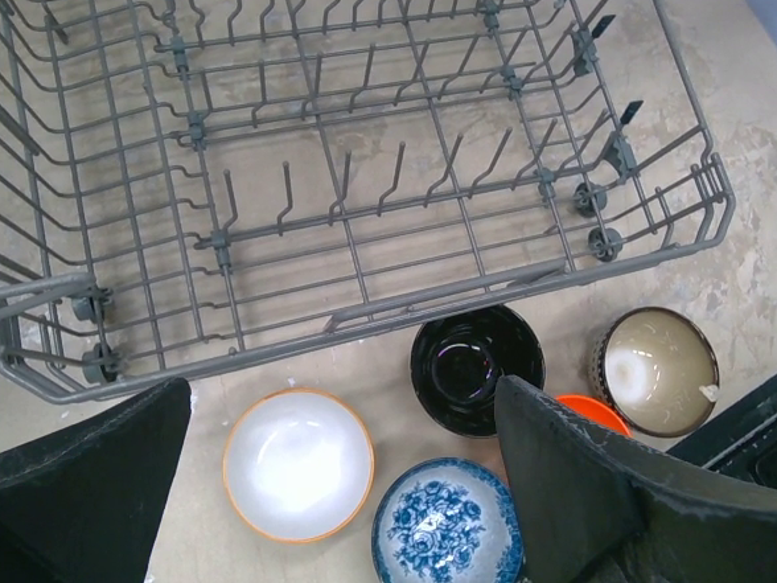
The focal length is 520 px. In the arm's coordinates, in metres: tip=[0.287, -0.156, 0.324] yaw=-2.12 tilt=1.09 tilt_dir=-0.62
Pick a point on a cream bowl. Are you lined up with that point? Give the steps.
Cream bowl: pixel (297, 464)
Where the gripper would land, going straight down: (309, 420)
Gap right in the picture ≈ -0.008 m
Gap up in the picture ≈ -0.035 m
Picture right, in the arm's axes = (cos(yaw), sin(yaw)) = (cos(-2.12), sin(-2.12)) = (-0.522, -0.853)
Picture up, in the arm's axes = (-sin(yaw), cos(yaw)) = (0.853, -0.522)
Move = gap right · picture right + gap up · picture up = -0.008 · (-0.522, -0.853) + (-0.035) · (0.853, -0.522) = (-0.026, 0.025) m
Target = tip + move = (0.287, -0.156) + (-0.026, 0.025) = (0.261, -0.131) m
Distance to move = √((-0.026)² + 0.025²) = 0.036 m
Lined up (within 0.02 m)? 0.036 ≥ 0.02, so no
